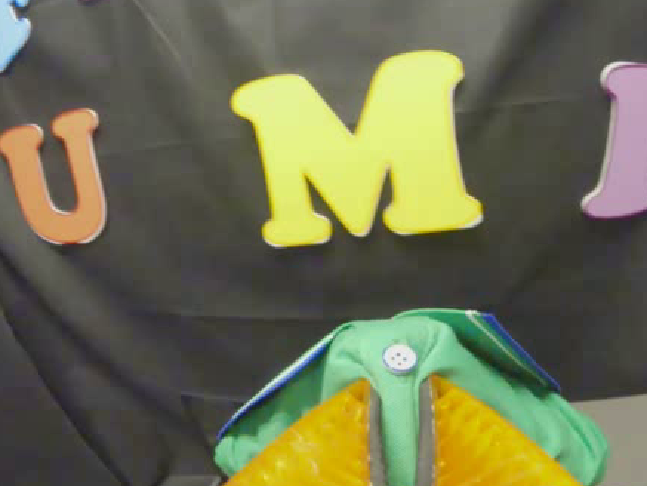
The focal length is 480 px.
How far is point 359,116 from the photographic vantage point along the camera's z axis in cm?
68.0

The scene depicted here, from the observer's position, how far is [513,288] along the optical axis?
2.418 ft

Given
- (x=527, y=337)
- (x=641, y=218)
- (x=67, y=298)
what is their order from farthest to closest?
(x=67, y=298)
(x=527, y=337)
(x=641, y=218)

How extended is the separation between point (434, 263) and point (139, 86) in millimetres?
605

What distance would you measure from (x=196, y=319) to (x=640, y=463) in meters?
0.81

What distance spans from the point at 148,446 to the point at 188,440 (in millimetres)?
149

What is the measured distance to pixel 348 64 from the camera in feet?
2.14

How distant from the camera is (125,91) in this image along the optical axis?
2.474 ft

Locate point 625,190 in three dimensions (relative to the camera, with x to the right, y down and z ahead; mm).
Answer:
(466, -84, 632)

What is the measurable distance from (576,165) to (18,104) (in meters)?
1.08

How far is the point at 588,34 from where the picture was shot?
1.821 feet

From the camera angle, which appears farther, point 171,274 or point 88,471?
point 88,471

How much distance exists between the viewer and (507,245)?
2.328ft

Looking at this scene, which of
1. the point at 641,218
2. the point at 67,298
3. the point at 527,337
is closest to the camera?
the point at 641,218

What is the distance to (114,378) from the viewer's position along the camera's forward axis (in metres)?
1.05

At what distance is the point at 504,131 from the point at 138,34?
2.094 feet

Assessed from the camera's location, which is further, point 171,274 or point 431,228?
point 171,274

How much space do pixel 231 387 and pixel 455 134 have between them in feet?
2.41

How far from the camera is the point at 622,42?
54.5 centimetres

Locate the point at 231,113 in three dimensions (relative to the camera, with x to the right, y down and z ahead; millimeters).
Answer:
(-152, -230, 725)

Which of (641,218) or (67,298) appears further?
(67,298)

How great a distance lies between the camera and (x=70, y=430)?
102.1 centimetres

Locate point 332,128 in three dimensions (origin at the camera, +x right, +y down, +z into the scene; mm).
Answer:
(10, -194, 693)
